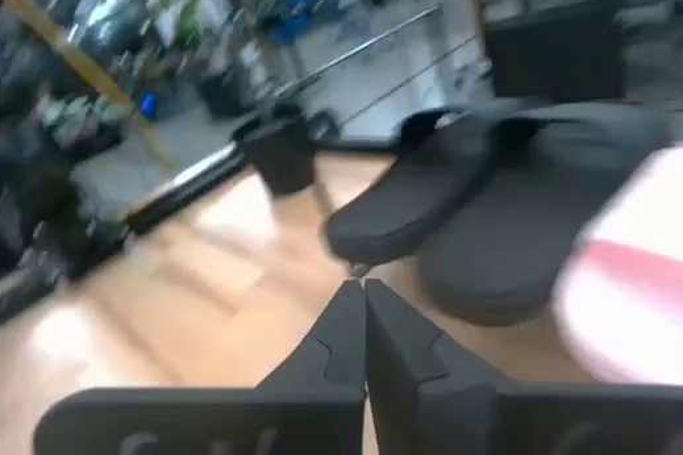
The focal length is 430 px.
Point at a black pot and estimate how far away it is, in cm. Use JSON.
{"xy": [273, 140], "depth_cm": 54.9}
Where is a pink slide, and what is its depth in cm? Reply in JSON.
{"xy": [650, 309], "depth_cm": 18.3}
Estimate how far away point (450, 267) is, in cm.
24.7
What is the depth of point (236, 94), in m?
4.654
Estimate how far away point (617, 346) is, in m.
0.180
